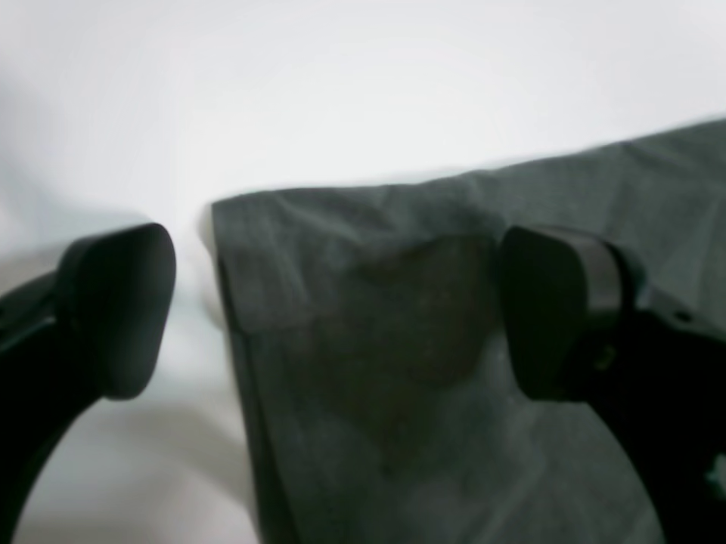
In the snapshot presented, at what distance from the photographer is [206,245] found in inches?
4.76

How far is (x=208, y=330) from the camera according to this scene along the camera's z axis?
0.391ft

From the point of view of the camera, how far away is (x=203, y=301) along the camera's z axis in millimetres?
120

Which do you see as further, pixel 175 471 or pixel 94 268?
pixel 175 471

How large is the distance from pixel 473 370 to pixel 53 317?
8.9 centimetres

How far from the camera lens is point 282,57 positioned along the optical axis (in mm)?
128

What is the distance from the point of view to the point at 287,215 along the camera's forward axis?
12.3cm

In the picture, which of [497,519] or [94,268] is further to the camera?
[497,519]

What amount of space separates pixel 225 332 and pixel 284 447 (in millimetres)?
37

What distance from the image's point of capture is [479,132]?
0.131m

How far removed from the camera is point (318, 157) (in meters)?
0.126

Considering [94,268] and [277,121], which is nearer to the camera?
[94,268]

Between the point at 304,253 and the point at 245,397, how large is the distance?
46 millimetres

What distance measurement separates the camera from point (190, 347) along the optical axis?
11.8 cm

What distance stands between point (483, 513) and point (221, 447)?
0.253ft

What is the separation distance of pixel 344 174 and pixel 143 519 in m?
0.116

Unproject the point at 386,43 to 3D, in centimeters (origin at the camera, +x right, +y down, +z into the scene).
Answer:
(0.7, -7.3, 13.2)

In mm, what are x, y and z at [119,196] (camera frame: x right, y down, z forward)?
(-72, -23, 119)

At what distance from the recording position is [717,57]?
0.142 meters

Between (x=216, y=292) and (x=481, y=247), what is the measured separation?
7.6 centimetres

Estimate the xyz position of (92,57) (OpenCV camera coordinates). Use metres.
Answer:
(-0.083, -0.066, 0.123)
